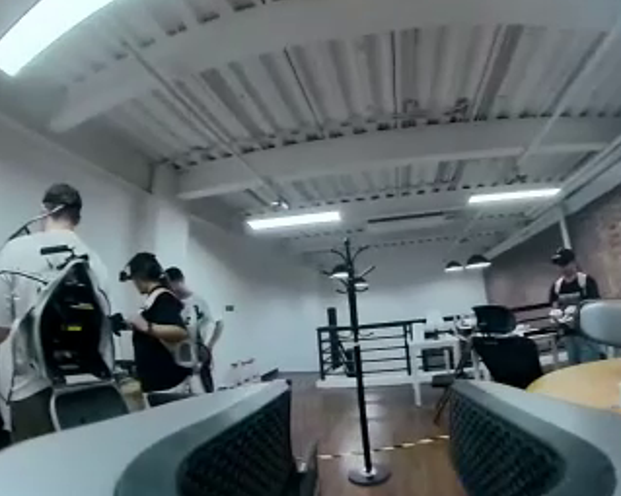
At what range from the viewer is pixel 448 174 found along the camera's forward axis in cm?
365.8

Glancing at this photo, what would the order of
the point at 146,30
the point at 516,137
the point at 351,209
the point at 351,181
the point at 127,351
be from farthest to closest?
the point at 351,209 > the point at 351,181 > the point at 127,351 > the point at 516,137 > the point at 146,30

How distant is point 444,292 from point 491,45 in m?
3.84

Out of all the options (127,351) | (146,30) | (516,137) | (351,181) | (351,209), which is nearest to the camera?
(146,30)

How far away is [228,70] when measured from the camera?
1.99 meters

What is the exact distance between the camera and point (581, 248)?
10.935 ft

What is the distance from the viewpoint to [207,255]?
4185 mm

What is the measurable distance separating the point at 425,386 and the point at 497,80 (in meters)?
3.87

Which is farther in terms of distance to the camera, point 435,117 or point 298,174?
point 298,174

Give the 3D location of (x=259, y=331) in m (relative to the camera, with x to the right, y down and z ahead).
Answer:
(-0.929, 1.496, 5.246)

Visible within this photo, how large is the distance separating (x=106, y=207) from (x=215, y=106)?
1402mm

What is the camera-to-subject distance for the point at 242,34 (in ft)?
4.85

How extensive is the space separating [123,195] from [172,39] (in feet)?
5.68

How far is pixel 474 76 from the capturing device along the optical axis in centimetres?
192.6

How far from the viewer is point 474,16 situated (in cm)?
114.6

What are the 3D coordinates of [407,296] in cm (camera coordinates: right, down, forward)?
(162.3, 83.4, 473.0)

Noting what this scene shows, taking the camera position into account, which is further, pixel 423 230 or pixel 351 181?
pixel 423 230

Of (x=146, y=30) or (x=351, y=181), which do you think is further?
(x=351, y=181)

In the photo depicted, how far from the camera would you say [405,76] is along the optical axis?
201.3 centimetres

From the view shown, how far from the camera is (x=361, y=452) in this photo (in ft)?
6.88

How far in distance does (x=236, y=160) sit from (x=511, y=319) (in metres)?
2.96

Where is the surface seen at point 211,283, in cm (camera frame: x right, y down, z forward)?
(-141.5, 49.4, 418.0)

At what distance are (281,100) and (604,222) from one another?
4.27 meters
